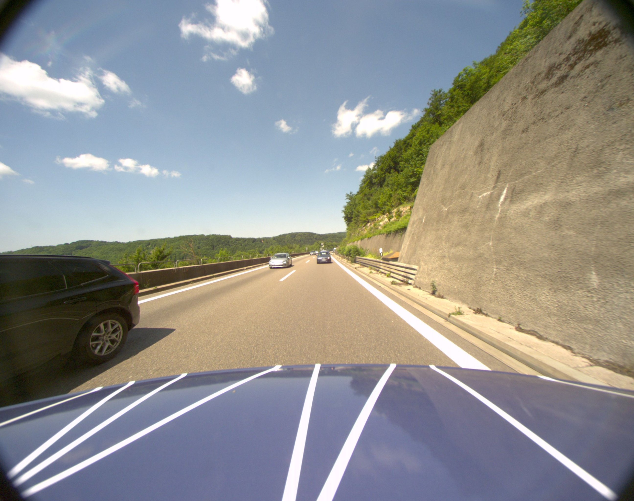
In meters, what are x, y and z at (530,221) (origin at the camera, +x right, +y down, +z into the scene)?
(3.69, -0.54, 3.88)

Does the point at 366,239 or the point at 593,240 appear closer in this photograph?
the point at 593,240

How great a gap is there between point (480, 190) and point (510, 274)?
99.3 inches

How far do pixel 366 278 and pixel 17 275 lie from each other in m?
11.3

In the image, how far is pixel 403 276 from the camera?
28.7 ft

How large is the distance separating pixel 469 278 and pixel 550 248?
1.80 metres

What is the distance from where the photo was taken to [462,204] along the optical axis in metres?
6.19

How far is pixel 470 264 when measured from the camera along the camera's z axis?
17.0 ft

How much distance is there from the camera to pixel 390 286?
28.4ft

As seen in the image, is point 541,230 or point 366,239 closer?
point 541,230

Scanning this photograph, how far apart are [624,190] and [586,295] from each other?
1.34 m

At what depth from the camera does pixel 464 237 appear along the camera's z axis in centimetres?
569

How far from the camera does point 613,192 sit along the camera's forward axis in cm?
283

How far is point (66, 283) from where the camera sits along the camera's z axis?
3030mm

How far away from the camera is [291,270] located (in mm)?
19273

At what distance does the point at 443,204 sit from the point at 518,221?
338cm

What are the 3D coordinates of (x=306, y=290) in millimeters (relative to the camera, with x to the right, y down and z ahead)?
(-474, 1560, 9288)

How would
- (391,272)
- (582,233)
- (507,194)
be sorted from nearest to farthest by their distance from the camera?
1. (582,233)
2. (507,194)
3. (391,272)

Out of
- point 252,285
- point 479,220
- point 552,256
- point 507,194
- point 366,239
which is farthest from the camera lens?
point 366,239

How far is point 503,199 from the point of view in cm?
470

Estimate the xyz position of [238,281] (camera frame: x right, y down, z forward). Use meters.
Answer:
(-4.83, 1.71, 13.44)

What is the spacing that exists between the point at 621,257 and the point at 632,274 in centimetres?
22

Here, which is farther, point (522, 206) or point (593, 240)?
point (522, 206)
